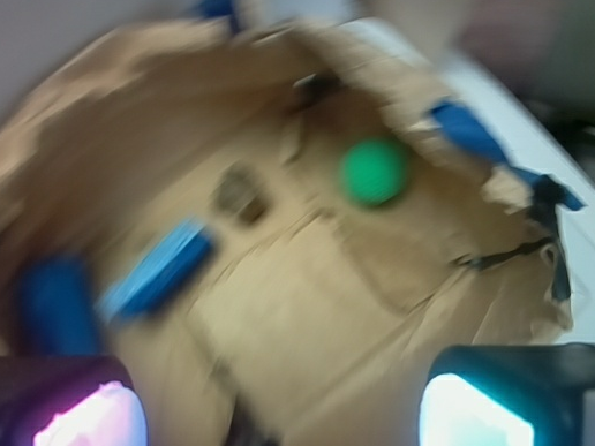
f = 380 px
Question: Guess how far the surface at <518, 178> is from the lens.
A. 0.134 m
B. 0.070 m
Answer: A.

Question: Guess how far the surface at <231, 320> is from the lens.
A. 0.113 m
B. 0.226 m
Answer: B.

Question: Guess how far the green ball seen at <371, 172> is from the lens.
A. 0.354 m
B. 0.542 m
C. 0.829 m
D. 0.231 m
Answer: D.

Question: Guess how far the sponge seen at <156, 272> is from the lens.
A. 0.204 m
B. 0.307 m
Answer: A.

